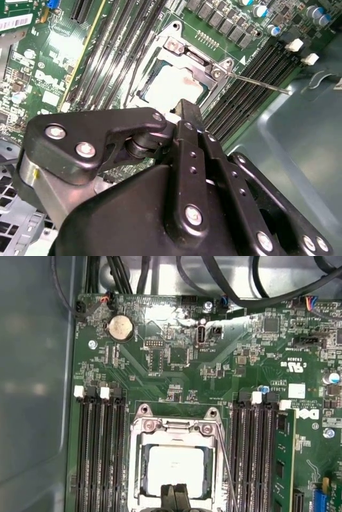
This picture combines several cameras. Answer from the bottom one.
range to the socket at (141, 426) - 20.7cm
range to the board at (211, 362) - 21.3cm
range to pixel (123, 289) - 22.7cm
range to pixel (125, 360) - 21.3cm
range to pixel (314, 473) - 20.8cm
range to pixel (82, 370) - 21.3cm
